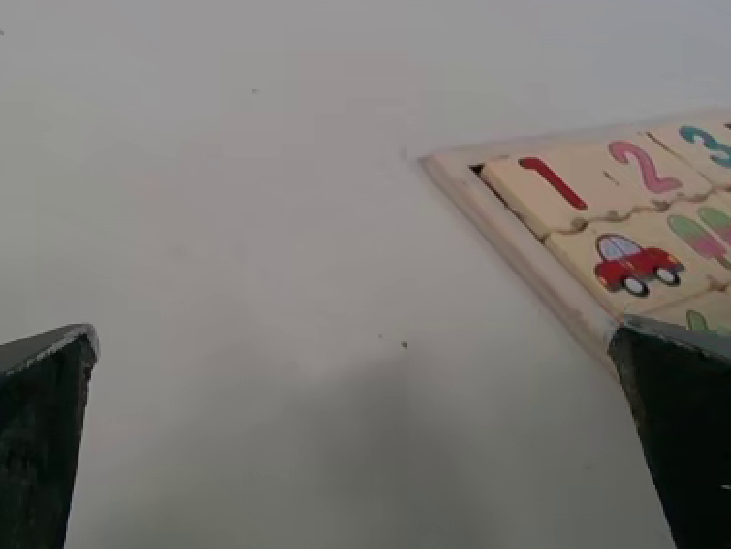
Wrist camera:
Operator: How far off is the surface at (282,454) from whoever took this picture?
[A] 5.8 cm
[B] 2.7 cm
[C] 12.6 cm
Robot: C
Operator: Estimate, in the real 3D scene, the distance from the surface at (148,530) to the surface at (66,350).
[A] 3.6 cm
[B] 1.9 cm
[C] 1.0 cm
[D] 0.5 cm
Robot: A
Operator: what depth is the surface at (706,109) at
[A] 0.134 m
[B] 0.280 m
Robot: B
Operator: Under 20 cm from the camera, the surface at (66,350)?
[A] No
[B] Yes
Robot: B
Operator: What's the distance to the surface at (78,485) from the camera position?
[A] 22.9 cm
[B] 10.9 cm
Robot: B
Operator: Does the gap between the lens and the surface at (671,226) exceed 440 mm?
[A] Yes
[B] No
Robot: B
